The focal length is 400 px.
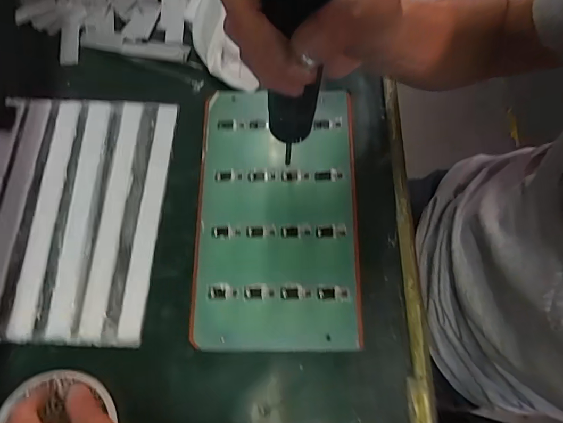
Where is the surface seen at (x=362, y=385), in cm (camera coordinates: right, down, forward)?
(7.1, 15.3, 35.5)

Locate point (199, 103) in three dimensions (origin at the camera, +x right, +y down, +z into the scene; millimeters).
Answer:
(-90, -120, 445)

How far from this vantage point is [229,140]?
40.1cm

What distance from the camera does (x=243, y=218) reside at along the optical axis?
0.380m

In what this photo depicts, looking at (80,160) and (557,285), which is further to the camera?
(80,160)

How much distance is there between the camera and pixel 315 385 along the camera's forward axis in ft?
1.166

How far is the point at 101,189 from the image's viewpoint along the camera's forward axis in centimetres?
41.4

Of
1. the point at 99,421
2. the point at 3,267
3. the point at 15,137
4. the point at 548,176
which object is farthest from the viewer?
the point at 15,137

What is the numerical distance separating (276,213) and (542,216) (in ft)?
0.768

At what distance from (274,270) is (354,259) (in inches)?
2.84

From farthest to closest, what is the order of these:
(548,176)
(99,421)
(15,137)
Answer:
(15,137), (548,176), (99,421)

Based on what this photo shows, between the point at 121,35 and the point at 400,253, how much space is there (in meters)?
0.401

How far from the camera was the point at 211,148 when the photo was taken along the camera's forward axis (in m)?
0.399

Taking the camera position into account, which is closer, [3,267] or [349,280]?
[349,280]

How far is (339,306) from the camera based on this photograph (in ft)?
1.147

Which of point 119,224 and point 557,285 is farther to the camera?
point 119,224

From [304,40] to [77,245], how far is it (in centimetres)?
31.6

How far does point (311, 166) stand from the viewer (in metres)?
0.390

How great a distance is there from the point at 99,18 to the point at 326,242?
0.384 metres

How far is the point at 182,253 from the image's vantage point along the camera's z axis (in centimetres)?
39.8

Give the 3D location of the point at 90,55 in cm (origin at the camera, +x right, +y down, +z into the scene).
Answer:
(-22.4, -18.3, 47.3)

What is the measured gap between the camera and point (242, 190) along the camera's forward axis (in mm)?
385

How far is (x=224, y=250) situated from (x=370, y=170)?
6.68 inches
